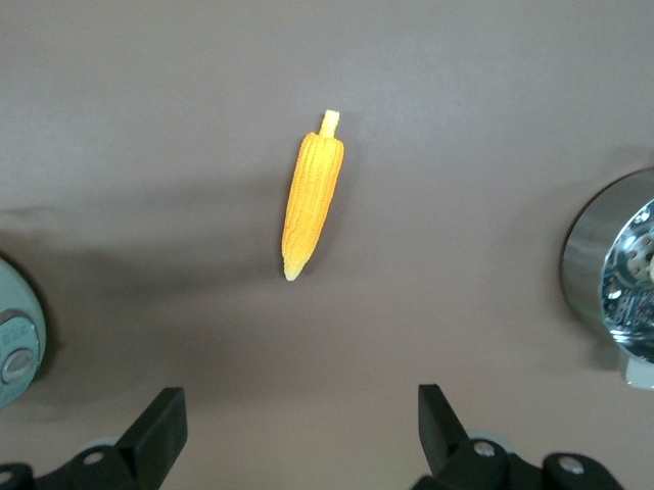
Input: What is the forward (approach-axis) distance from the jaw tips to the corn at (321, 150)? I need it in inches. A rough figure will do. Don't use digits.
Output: twelve inches
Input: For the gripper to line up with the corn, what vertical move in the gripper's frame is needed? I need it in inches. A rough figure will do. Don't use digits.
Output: up: five inches
